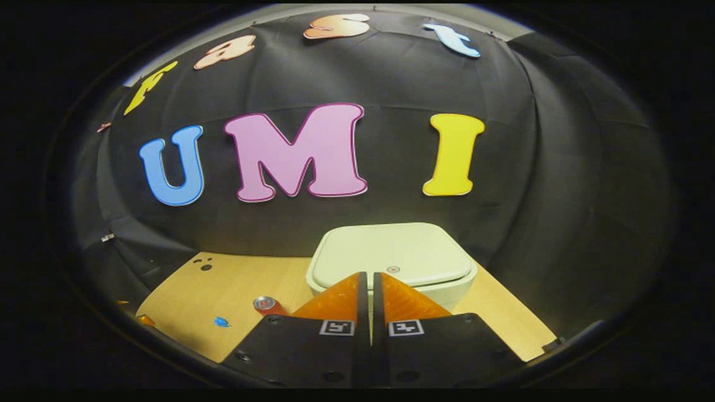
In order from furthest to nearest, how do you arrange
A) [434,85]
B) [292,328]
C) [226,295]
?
[226,295], [434,85], [292,328]

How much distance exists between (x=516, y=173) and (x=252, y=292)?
102.9 cm

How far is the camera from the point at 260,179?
474mm

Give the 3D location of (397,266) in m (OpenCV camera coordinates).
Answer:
(0.046, 0.086, 0.208)

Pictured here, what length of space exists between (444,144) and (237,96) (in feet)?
1.94

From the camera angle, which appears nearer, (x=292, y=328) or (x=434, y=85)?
(x=292, y=328)

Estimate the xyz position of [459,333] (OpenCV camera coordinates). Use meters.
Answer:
(0.040, 0.060, 0.048)

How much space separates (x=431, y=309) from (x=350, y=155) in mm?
431

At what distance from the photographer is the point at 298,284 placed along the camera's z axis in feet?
1.77

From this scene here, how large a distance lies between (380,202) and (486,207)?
394 millimetres

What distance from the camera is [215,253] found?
25.01 inches

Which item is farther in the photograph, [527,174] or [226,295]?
[527,174]

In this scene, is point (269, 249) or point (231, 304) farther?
point (269, 249)

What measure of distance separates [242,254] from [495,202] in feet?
3.30

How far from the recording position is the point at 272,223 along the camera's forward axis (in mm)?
555

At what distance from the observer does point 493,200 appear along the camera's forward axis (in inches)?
21.43

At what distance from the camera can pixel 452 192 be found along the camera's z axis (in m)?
0.53

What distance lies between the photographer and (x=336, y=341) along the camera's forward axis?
0.05m

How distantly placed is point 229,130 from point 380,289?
1.795ft

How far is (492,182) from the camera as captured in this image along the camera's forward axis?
0.51 m

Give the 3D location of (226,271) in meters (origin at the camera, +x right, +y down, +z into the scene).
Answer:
(-0.534, 0.304, 0.558)

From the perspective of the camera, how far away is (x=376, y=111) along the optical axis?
408 mm

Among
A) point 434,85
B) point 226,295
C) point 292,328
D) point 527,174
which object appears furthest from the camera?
point 527,174
